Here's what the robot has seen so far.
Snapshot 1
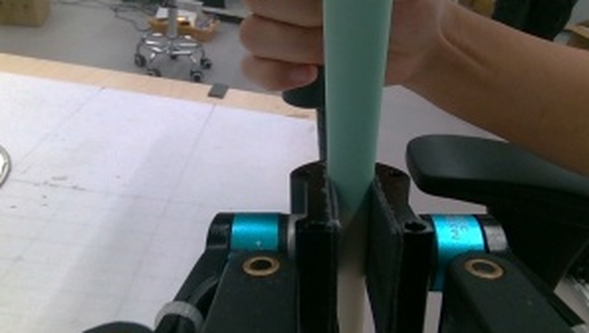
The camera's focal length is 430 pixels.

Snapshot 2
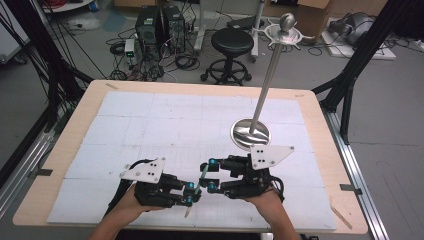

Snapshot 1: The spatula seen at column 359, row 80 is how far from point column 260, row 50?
About 4.4 inches

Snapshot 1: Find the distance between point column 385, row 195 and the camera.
About 3.5 inches

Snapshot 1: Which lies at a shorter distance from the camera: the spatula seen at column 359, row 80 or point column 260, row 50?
The spatula seen at column 359, row 80

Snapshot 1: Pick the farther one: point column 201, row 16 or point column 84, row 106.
Point column 201, row 16

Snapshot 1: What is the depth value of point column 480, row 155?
About 14.6 inches

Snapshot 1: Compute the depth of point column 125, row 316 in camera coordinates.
About 9.5 inches

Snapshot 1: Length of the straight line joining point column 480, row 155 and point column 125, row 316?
About 11.9 inches

